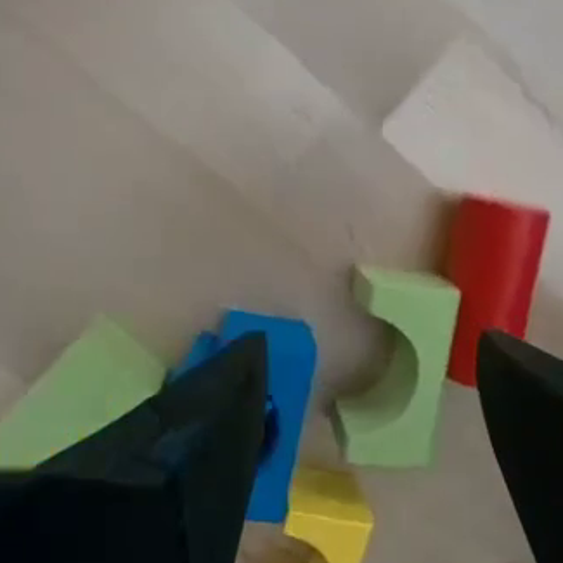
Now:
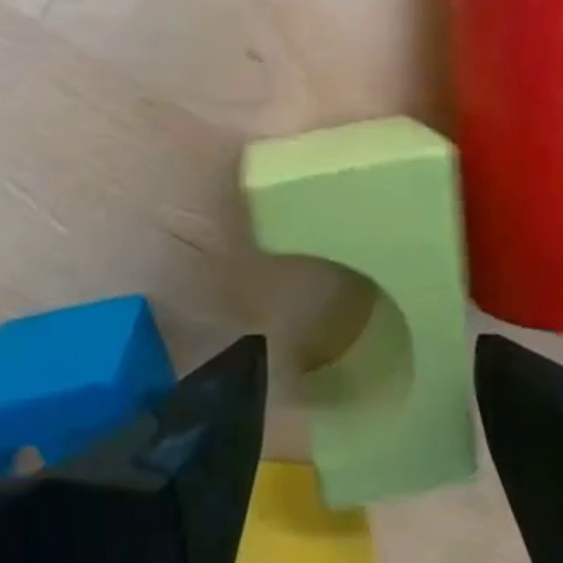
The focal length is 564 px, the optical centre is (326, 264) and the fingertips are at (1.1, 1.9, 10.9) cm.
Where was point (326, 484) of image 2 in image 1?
[348, 451]
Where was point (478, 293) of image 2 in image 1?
[454, 367]
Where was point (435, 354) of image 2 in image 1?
[427, 387]
